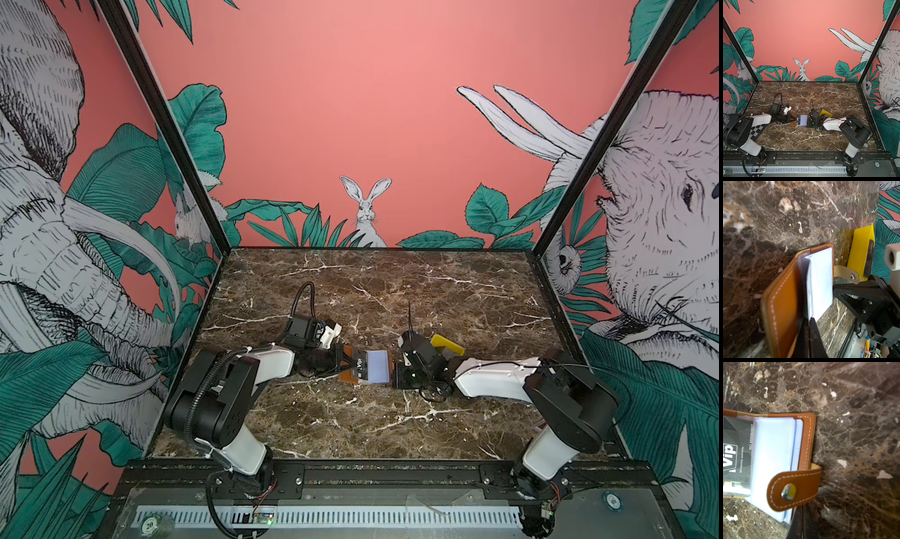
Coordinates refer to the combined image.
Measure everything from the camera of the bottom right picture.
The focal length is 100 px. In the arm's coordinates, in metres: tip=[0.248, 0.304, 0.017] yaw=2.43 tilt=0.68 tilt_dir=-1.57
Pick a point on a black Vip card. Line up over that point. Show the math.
Black Vip card: pixel (727, 453)
Going straight down, the gripper lands at: (802, 508)
Offset right in the image: about -0.083 m
Offset up in the image: about 0.051 m
Image right, in the arm's axes = (cos(yaw), sin(yaw)) = (cos(2.43), sin(2.43)) = (-0.757, 0.653)
Image up, in the arm's axes = (-sin(yaw), cos(yaw)) = (-0.653, -0.757)
Move = offset right * image right + offset up * image up = -0.083 * (-0.757, 0.653) + 0.051 * (-0.653, -0.757) = (0.030, -0.093) m
Goal = tip + move = (0.248, 0.304) + (0.030, -0.093) = (0.278, 0.211) m
Distance to move = sqrt(0.030^2 + (-0.093)^2) = 0.098 m
Already lined up (within 0.02 m)? 0.098 >= 0.02, so no
